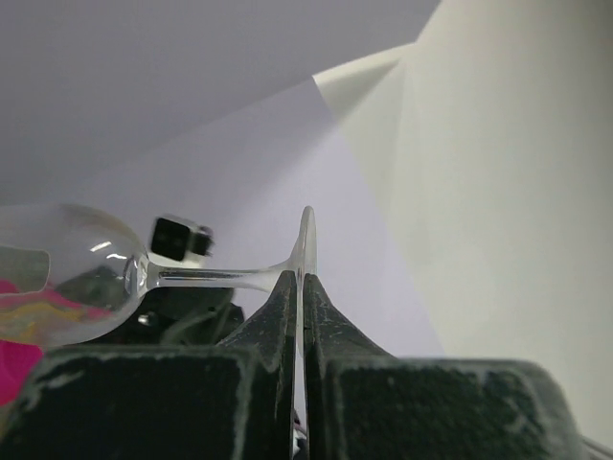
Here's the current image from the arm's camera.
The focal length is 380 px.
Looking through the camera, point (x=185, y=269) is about 390 mm away.
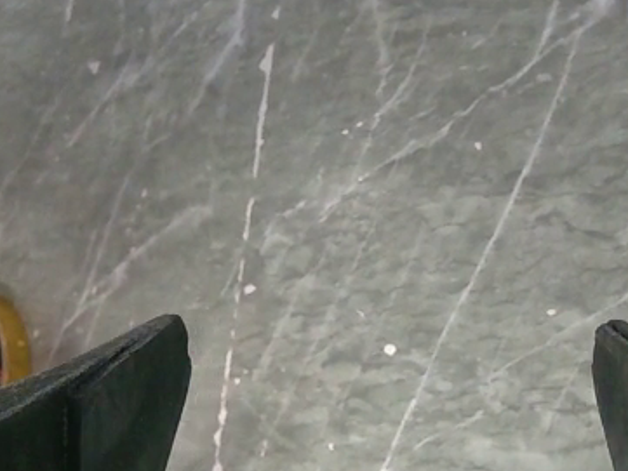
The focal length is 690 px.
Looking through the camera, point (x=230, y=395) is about 455 mm away.
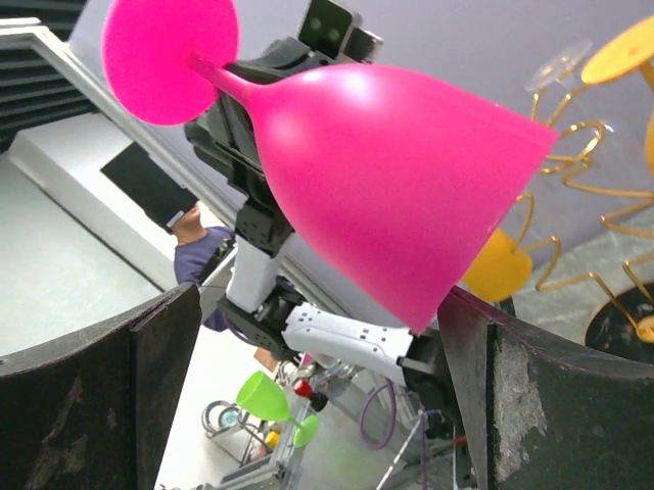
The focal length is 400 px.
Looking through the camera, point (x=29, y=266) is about 2438 mm away.
